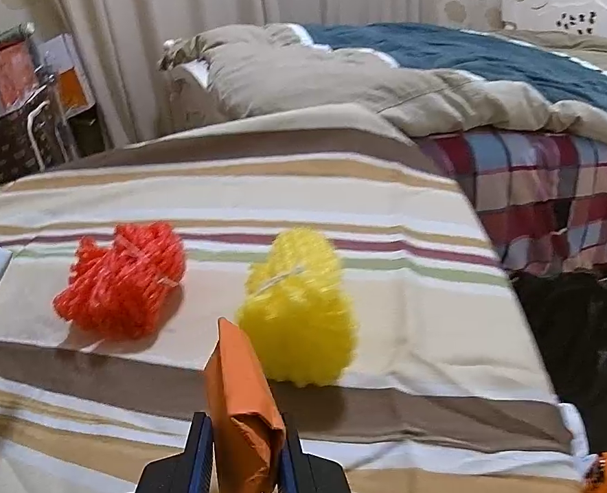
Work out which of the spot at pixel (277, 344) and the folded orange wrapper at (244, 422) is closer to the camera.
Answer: The folded orange wrapper at (244, 422).
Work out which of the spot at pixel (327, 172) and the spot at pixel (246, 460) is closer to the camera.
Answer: The spot at pixel (246, 460).
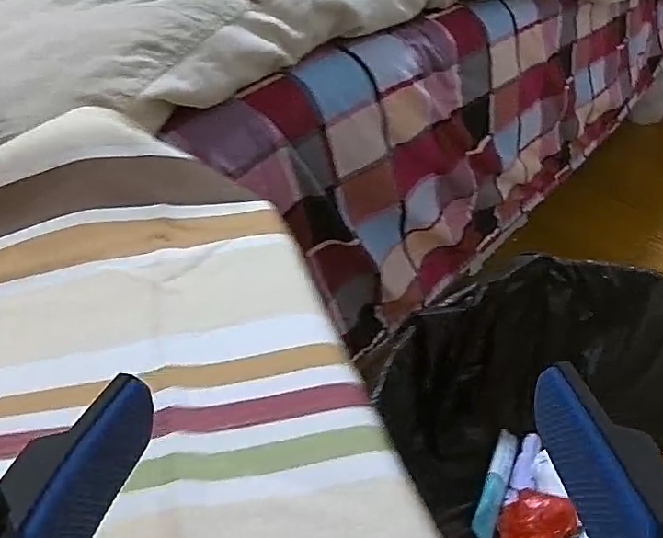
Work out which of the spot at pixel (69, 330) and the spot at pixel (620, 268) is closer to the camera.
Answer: The spot at pixel (69, 330).
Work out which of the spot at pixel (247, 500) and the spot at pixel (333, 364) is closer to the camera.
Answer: The spot at pixel (247, 500).
